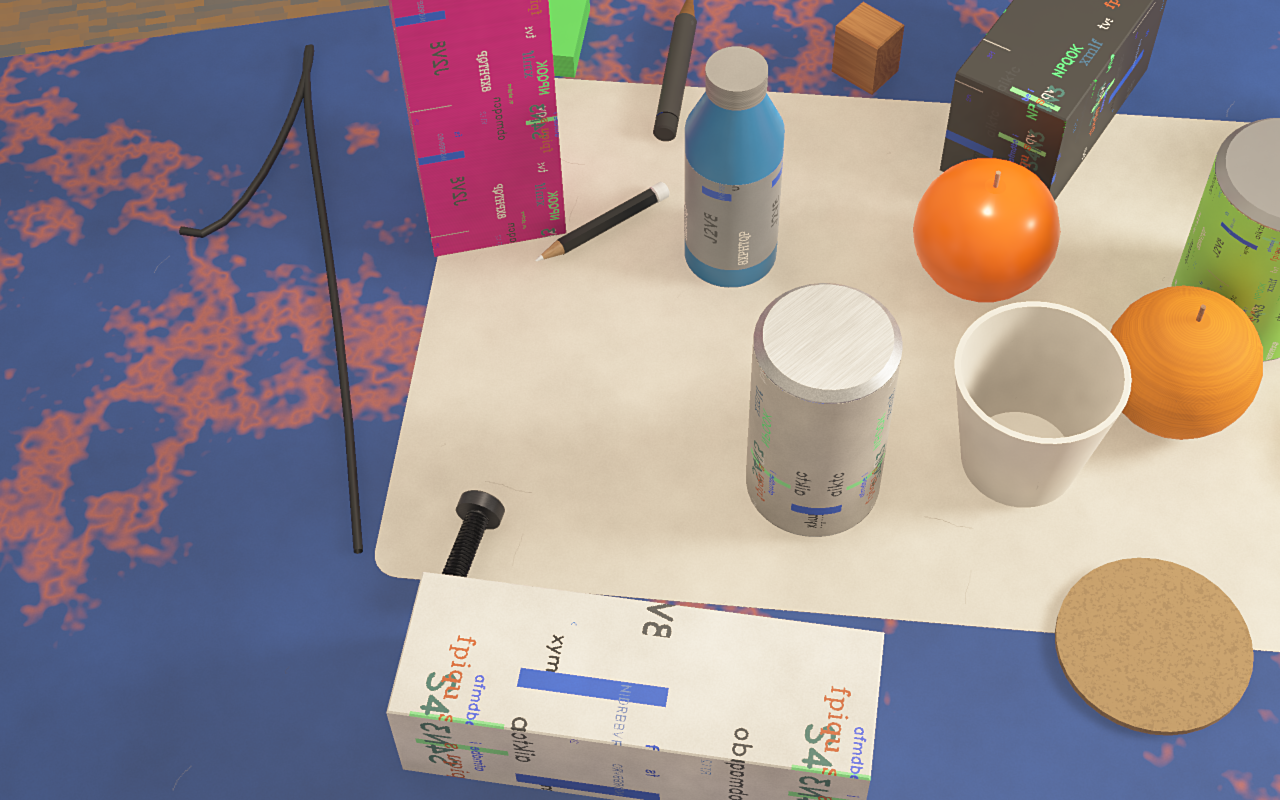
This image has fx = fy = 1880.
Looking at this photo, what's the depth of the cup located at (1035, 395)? About 36.9 in
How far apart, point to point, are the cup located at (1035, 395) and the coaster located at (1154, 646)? About 5.5 in
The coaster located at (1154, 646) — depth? About 34.3 in
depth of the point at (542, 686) About 31.6 in
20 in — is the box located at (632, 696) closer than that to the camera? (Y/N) N
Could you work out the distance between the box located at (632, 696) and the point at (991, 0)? About 20.9 in
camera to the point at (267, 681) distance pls About 34.4 in
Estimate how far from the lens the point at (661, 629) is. About 32.2 in
